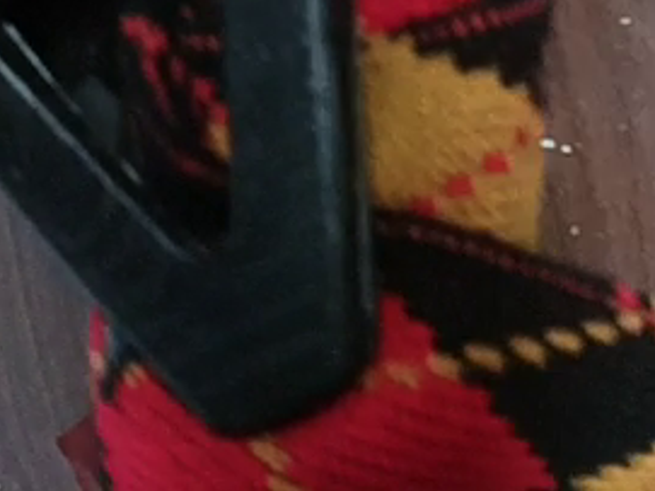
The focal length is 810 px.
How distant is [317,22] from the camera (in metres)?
0.066

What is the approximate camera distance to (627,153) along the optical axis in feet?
0.869

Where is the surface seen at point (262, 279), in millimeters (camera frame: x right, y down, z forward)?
(-5, 3, 68)

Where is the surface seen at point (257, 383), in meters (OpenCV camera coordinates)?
(-0.006, 0.012, 0.068)

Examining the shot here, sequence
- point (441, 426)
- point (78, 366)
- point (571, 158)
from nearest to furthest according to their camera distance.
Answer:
point (441, 426) < point (571, 158) < point (78, 366)

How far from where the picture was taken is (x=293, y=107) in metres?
0.067

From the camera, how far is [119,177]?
73 millimetres

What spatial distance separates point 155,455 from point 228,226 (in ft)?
0.073

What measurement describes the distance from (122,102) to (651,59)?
229 millimetres

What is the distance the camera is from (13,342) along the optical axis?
16.92 inches

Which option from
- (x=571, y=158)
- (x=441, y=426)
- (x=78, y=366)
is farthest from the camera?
(x=78, y=366)

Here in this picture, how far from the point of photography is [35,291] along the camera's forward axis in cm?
41.8

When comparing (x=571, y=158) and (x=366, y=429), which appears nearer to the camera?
(x=366, y=429)

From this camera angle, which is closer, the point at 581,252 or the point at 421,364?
the point at 421,364

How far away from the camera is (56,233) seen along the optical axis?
2.92 inches

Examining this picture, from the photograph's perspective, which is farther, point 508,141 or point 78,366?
point 78,366

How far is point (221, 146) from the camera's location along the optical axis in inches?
2.83

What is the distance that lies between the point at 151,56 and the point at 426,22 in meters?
0.026

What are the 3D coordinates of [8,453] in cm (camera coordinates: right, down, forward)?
(-18.5, 11.8, 43.7)

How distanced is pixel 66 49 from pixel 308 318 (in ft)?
0.166

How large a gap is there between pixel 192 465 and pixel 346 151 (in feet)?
0.101

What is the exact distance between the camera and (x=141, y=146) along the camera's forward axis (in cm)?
7.5
